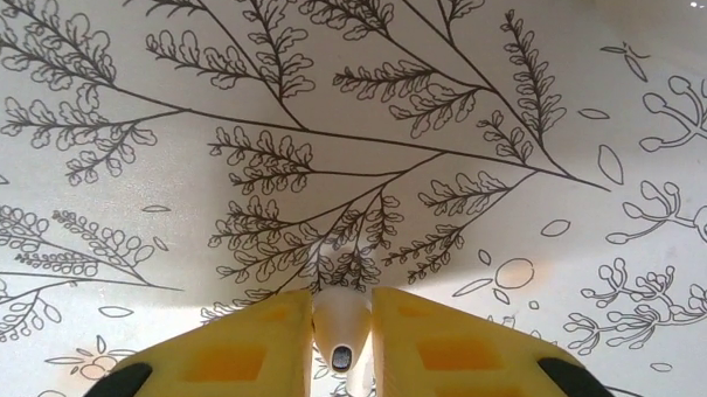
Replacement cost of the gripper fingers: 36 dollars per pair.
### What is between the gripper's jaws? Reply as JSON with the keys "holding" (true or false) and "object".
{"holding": true, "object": "small white earbud with a dark oval on its end"}

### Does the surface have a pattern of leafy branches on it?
Yes, it is covered with line drawings of leafy branches.

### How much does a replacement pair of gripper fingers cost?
A replacement pair costs 36 dollars.

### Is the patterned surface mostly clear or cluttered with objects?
Mostly clear

